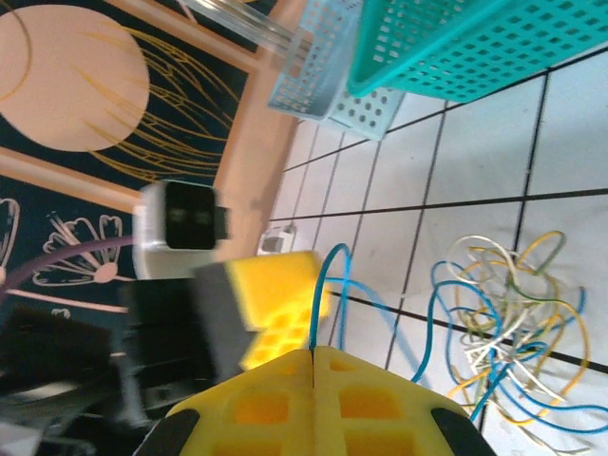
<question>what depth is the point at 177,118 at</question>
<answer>Close to 0.721 metres.</answer>
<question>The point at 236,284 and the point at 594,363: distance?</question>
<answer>Estimated: 0.194 metres.</answer>
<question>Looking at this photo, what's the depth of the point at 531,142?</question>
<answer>I'd say 0.271 metres.</answer>
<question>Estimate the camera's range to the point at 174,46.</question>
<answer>It's roughly 0.717 metres from the lens.</answer>
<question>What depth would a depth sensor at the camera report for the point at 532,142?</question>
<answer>Estimated at 0.271 metres.</answer>
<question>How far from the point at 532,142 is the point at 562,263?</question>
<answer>Looks like 0.095 metres.</answer>
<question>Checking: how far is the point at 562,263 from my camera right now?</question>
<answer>It's about 0.228 metres away.</answer>
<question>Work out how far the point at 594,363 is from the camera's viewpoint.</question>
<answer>Close to 0.199 metres.</answer>
